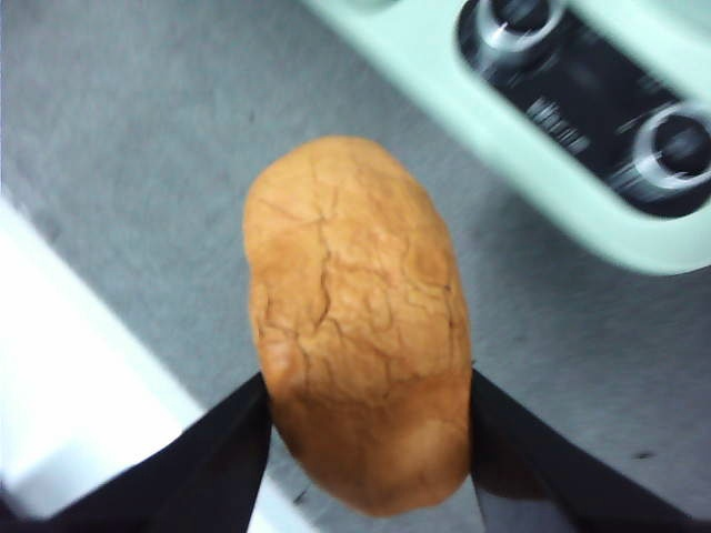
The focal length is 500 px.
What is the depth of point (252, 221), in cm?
12.1
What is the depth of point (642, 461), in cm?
25.9
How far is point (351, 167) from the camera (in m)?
0.119
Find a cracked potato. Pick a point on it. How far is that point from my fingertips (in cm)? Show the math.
Where the fingertips would meet: pixel (368, 385), depth ≈ 12.3 cm
Cracked potato: pixel (356, 322), depth ≈ 10.3 cm
Ahead = object depth - fingertip depth = 10.3 - 12.3 = -2.0 cm
Right of the fingertips ≈ -0.3 cm
Down from the fingertips ≈ -1.8 cm
Distance = √(ahead² + right² + down²) = √((-2.0)² + (-0.3)² + (-1.8)²) = 2.7 cm
